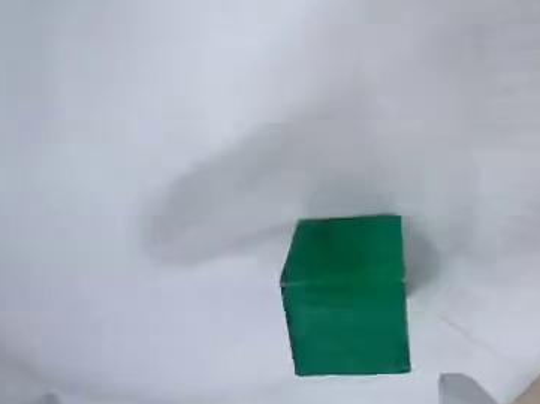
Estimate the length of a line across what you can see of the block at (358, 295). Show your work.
Real size ≈ 2.4 cm
Endpoints: (283, 299), (404, 293)
Size in the image = √((404 - 283)² + (299 - 293)²) = 121 px
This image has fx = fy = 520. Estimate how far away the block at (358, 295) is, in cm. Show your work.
Distance = focal length × real size / size in the image = 520 × 2.4 / 121 = 10.3 cm
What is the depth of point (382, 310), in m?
0.10
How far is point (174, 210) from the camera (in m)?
0.12
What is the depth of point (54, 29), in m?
0.11
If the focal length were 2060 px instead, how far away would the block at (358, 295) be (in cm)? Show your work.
Distance = focal length × real size / size in the image = 2060 × 2.4 / 121 = 40.9 cm
